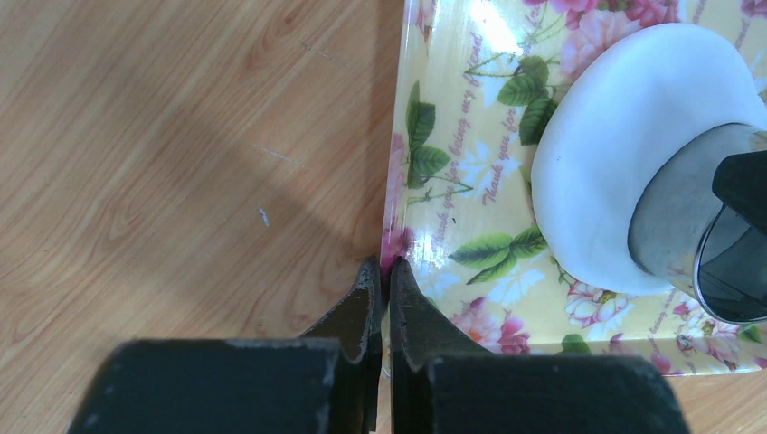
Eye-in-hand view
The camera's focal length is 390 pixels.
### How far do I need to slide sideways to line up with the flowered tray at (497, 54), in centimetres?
right 3.6cm

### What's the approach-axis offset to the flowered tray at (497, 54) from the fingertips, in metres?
roughly 0.041m

